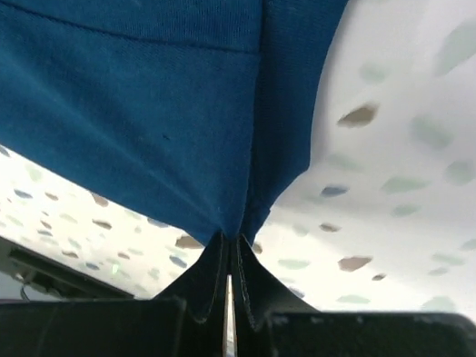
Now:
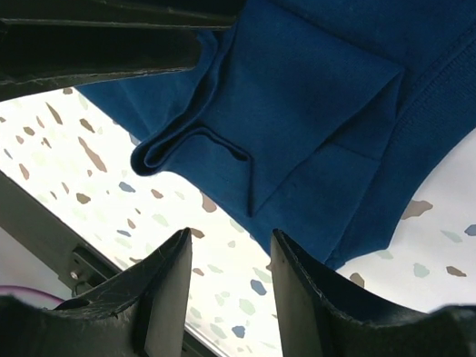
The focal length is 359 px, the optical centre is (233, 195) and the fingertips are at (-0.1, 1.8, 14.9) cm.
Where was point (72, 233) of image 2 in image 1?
[1, 239]
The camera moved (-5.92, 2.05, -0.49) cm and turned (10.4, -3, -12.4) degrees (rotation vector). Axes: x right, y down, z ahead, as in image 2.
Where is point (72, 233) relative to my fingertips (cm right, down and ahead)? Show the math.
In image 1: (1, 239)
Lens distortion: small
With the camera's turn undone = (1, 239) rotated by (-10.4, 3, 12.4) degrees = (10, 255)
Parallax in x = 10 - 72 = -62 px
Pixels from centre = 10 - 233 = -223 px
Depth = (focal length · move right - pixels from centre · move ahead) / parallax = (359 · (-5.92) - (-223) · (-0.49)) / (-62) = (-2125.28 - 109.27) / (-62) = -2234.55 / (-62) = 36.0 cm
Right of the camera ≈ -16.4 cm
Down from the camera ≈ 3.8 cm
From the fingertips = (right, down, depth) - fingertips = (-16.4, 3.8, 36.0) - (-0.1, 1.8, 14.9) = (-16.3, 2.0, 21.1) cm
Between the fingers? no
